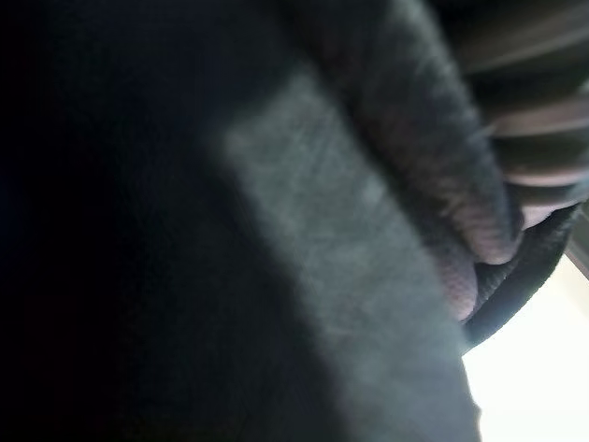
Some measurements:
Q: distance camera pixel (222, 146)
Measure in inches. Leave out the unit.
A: 2.4
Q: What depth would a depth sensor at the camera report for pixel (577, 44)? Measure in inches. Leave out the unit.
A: 1.6
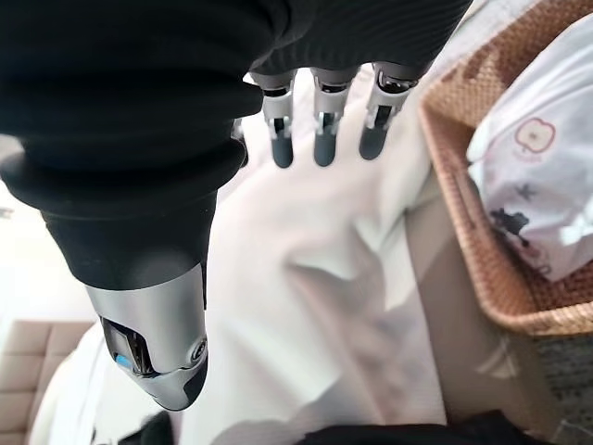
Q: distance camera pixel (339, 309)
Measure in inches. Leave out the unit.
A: 11.9
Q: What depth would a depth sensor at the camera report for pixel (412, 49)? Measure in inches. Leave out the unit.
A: 3.7
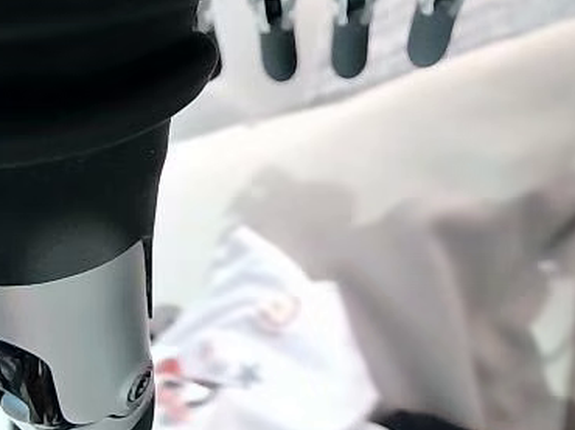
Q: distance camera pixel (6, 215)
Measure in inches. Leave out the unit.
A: 2.2
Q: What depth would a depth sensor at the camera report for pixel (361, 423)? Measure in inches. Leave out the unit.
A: 13.7
